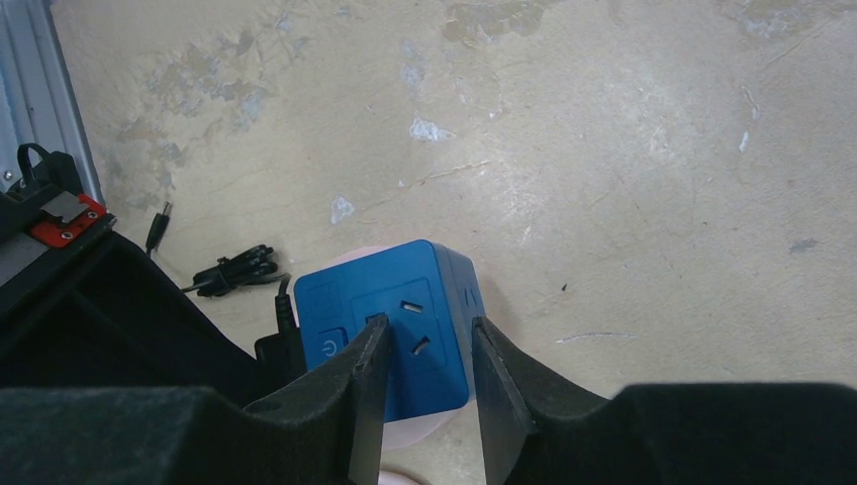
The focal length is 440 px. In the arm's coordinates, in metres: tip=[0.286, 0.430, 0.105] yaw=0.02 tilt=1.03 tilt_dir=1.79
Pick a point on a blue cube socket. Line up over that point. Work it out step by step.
Blue cube socket: at (408, 282)
Spot straight below the gripper: (431, 326)
Offset right in the picture ≈ -0.008 m
Offset up in the picture ≈ 0.015 m
Picture right, in the arm's axes = (cos(yaw), sin(yaw)) = (cos(0.02), sin(0.02)) = (1.000, 0.020)
Picture up, in the arm's axes = (-sin(yaw), cos(yaw)) = (-0.020, 1.000)
Move = offset right · picture right + offset up · picture up = -0.008 · (1.000, 0.020) + 0.015 · (-0.020, 1.000) = (-0.008, 0.015) m
New position = tip + move = (0.286, 0.430) + (-0.008, 0.015) = (0.278, 0.445) m
Length of the move = √((-0.008)² + 0.015²) = 0.017 m
Lined up to begin with (within 0.02 m)? 0.017 < 0.02, so yes
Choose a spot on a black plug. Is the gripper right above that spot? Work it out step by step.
Black plug: at (162, 217)
Spot straight below the gripper: (431, 326)
Offset right in the picture ≈ -0.237 m
Offset up in the picture ≈ 0.079 m
Picture right, in the arm's axes = (cos(yaw), sin(yaw)) = (cos(0.02), sin(0.02)) = (1.000, 0.020)
Picture up, in the arm's axes = (-sin(yaw), cos(yaw)) = (-0.020, 1.000)
Move = offset right · picture right + offset up · picture up = -0.237 · (1.000, 0.020) + 0.079 · (-0.020, 1.000) = (-0.239, 0.074) m
New position = tip + move = (0.286, 0.430) + (-0.239, 0.074) = (0.047, 0.504) m
Length of the move = √((-0.239)² + 0.074²) = 0.250 m
Lined up (within 0.02 m)? 0.250 ≥ 0.02, so no
